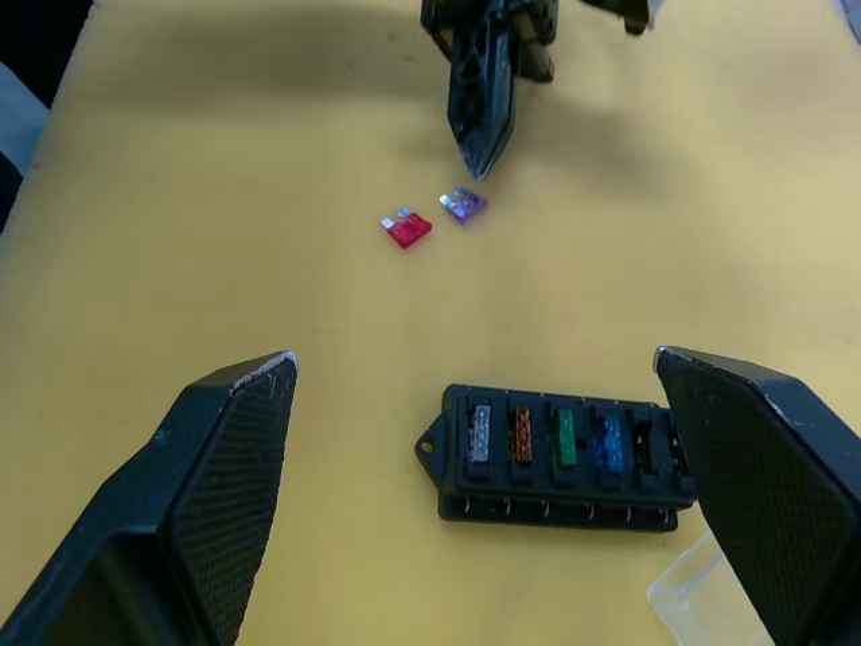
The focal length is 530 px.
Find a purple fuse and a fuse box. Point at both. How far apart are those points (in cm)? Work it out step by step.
Purple fuse: pixel (466, 205), depth ≈ 26.6 cm
Fuse box: pixel (557, 454), depth ≈ 18.7 cm
Gap in the image plane ≈ 10.9 cm
Depth gap = 26.6 - 18.7 = 7.9 cm
Distance = √(gap in the image plane² + depth gap²) = √(10.9² + 7.9²) = 13.5 cm
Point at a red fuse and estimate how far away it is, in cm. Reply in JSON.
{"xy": [408, 229], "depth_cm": 25.3}
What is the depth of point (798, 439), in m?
0.065
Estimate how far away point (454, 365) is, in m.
0.232
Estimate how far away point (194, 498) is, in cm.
6.1
